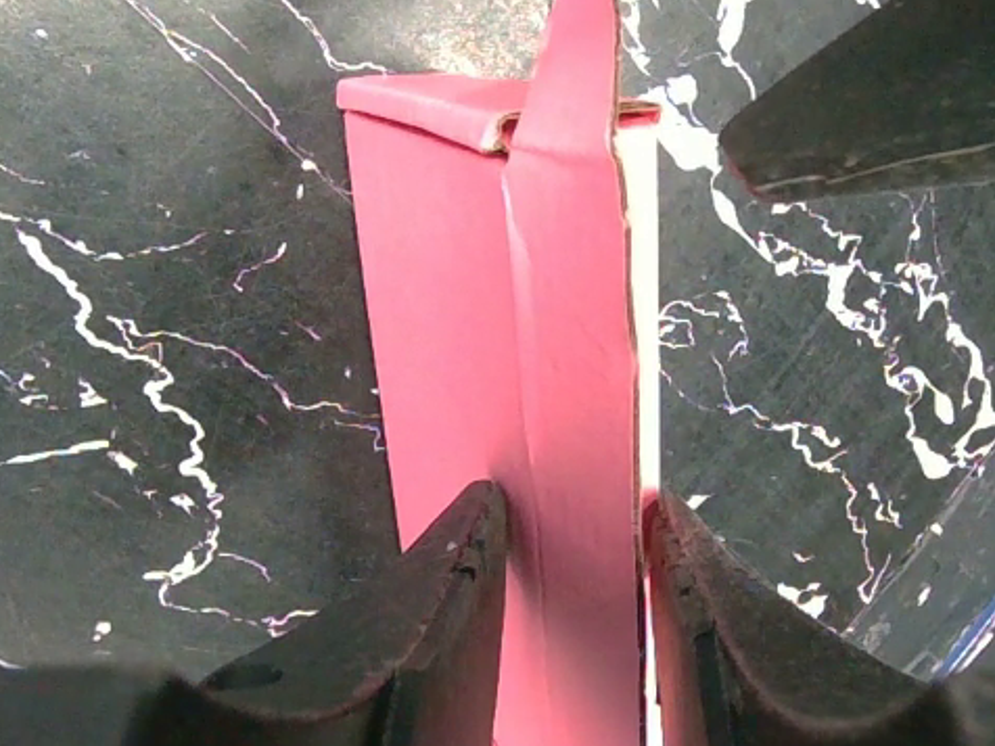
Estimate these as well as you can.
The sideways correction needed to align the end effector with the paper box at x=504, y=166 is 0.8 cm left.
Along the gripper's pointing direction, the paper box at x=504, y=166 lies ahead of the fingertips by 1.2 cm.
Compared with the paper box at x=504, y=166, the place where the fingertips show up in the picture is lower.
